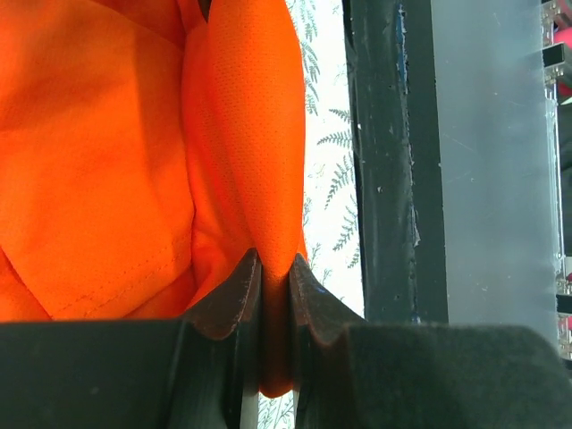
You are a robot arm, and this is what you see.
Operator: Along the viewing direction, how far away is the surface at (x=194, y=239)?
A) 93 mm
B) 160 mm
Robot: B
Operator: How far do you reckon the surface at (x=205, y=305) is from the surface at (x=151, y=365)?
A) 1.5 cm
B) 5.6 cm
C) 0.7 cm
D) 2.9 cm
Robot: B
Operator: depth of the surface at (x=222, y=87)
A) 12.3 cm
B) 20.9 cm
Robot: A
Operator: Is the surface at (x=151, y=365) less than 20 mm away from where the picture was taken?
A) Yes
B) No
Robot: B
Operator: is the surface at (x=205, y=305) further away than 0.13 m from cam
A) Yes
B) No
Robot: B
